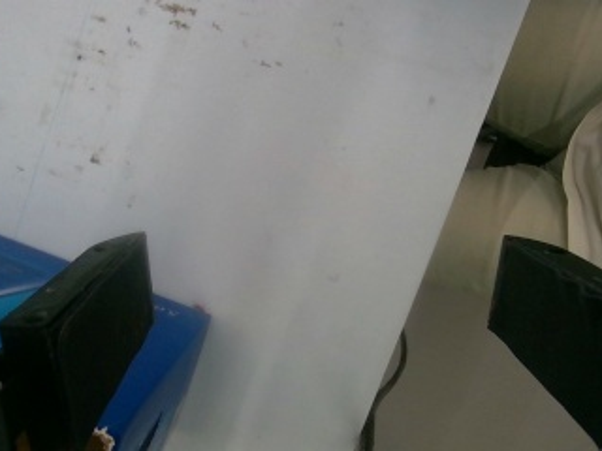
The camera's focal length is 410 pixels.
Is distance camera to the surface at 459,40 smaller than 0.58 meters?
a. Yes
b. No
a
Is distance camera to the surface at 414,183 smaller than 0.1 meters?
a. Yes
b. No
b
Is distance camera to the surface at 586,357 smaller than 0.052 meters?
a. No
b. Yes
a
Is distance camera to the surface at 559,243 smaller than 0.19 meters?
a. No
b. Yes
a
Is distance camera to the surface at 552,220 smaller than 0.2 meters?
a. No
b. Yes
a
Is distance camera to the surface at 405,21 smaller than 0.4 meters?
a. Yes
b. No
a
